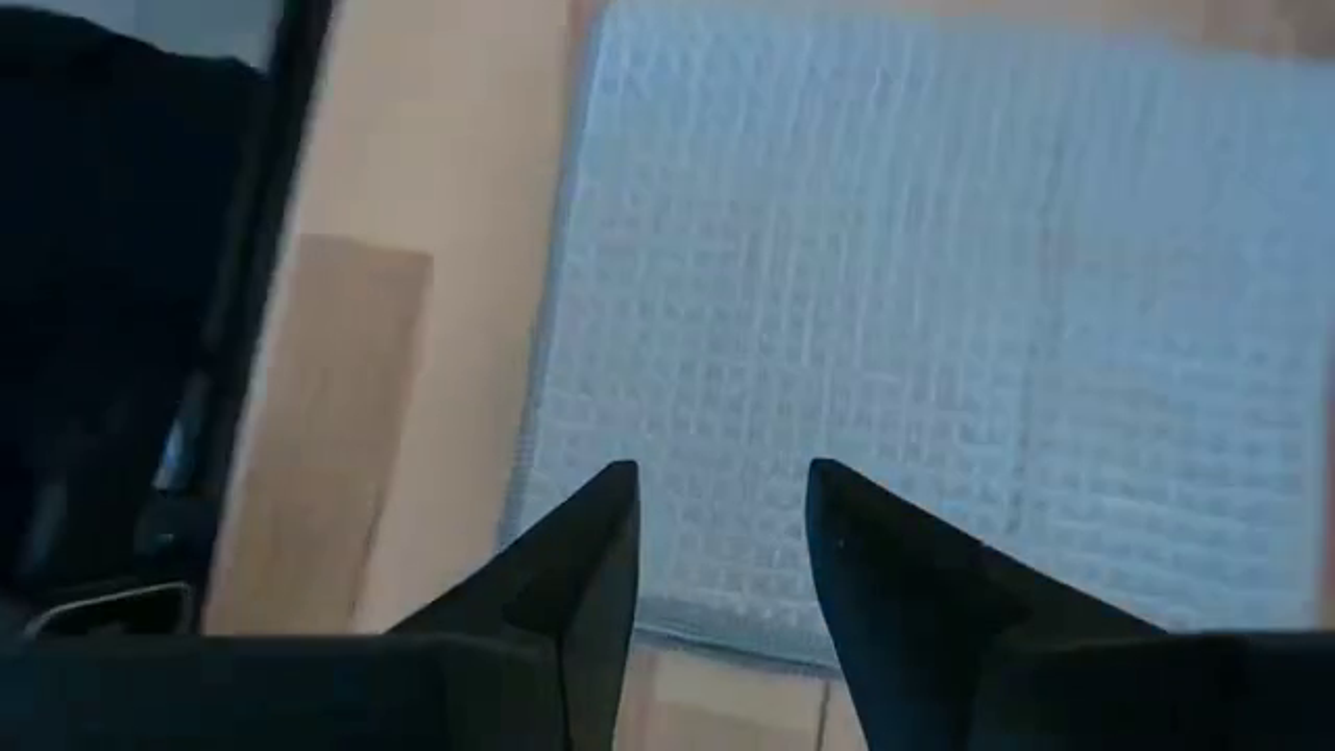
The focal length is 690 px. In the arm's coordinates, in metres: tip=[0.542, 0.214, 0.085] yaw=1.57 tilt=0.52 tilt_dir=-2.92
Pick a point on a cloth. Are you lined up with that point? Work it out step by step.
Cloth: pixel (939, 334)
Spot straight below the gripper: (736, 492)
Error right in the image ≈ 0.052 m
Error up in the image ≈ 0.040 m
Image right, in the arm's axes = (cos(yaw), sin(yaw)) = (cos(1.57), sin(1.57)) = (0.001, 1.000)
Image up, in the arm's axes = (-sin(yaw), cos(yaw)) = (-1.000, 0.001)
Move = error right * image right + error up * image up = 0.052 * (0.001, 1.000) + 0.040 * (-1.000, 0.001) = (-0.040, 0.052) m
Target = tip + move = (0.542, 0.214) + (-0.040, 0.052) = (0.502, 0.266) m
Length of the move = sqrt((-0.040)^2 + 0.052^2) = 0.066 m
Lined up (within 0.02 m)? 0.066 >= 0.02, so no
